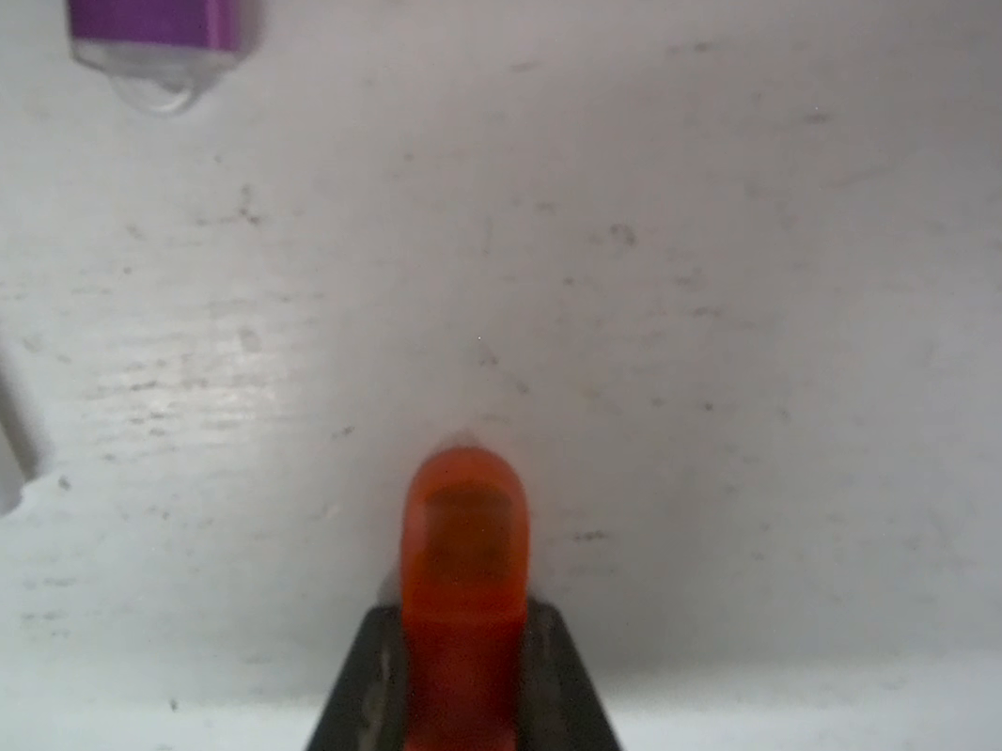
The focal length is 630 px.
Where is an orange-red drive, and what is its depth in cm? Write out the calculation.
Position in the image: (464, 548)
Endpoints: (407, 647), (520, 647)
Size in pixels = 520 - 407 = 113 px
Actual size ≈ 1.5 cm
Distance = focal length × actual size / size in pixels = 630 × 1.5 / 113 = 8.4 cm
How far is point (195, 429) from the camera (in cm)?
8.5
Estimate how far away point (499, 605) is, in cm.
8.3
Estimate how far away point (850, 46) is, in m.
0.07
